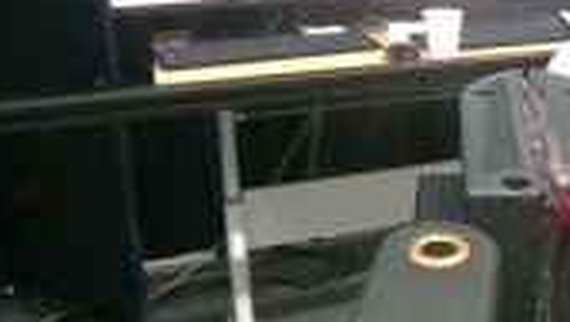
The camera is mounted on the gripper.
[INFO] the spot at pixel (363, 263) distance to camera: 2.2 m
[INFO] estimated depth of the spot at pixel (347, 15): 1.7 m
[INFO] the spot at pixel (55, 216) depth estimate: 1.9 m
[INFO] camera proximity the spot at pixel (172, 199) vs the spot at pixel (551, 293): the spot at pixel (551, 293)
[INFO] the spot at pixel (347, 15) ↔ the spot at pixel (363, 263) distance: 0.8 m
[INFO] the spot at pixel (172, 199) ↔ the spot at pixel (467, 243) distance: 2.1 m
